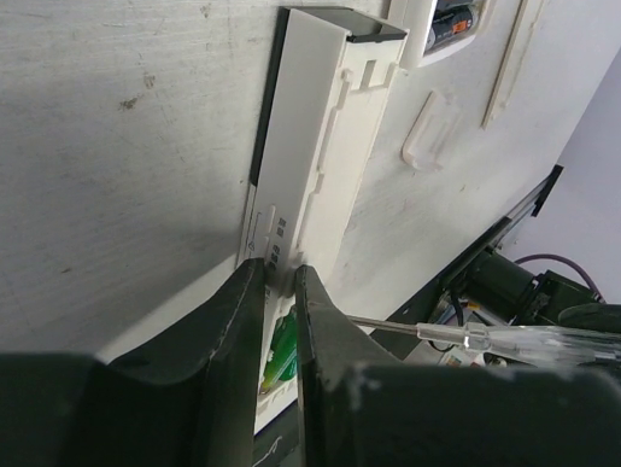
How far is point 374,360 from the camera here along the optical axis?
0.08 m

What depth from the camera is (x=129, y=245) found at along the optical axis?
117mm

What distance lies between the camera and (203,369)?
69mm

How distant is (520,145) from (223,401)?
1.394 feet

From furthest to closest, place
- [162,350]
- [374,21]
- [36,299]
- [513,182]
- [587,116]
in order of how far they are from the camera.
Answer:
[587,116] → [513,182] → [374,21] → [36,299] → [162,350]

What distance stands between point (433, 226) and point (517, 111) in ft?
0.36

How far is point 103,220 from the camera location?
0.348ft

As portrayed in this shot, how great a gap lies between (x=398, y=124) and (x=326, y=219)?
0.264 feet

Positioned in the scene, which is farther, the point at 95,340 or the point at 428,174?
the point at 428,174

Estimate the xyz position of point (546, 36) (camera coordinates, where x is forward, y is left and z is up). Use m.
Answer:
(0.314, -0.157, 0.131)

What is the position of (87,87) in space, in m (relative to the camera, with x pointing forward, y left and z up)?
(0.086, 0.042, 0.027)

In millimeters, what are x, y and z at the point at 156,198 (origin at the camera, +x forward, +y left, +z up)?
(115, 38, 9)

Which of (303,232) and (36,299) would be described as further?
(303,232)

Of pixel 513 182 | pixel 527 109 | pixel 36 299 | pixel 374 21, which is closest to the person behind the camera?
pixel 36 299

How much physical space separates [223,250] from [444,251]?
11.91 inches

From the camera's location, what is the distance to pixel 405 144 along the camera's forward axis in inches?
8.62

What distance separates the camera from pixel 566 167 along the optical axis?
729 millimetres

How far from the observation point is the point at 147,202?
11.4 centimetres

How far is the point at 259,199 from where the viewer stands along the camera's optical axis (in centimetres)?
14.0

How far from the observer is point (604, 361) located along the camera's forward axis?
147mm

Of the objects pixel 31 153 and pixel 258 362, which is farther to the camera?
pixel 258 362

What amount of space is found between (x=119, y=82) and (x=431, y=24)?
0.11m

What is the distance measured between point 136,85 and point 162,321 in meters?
0.08
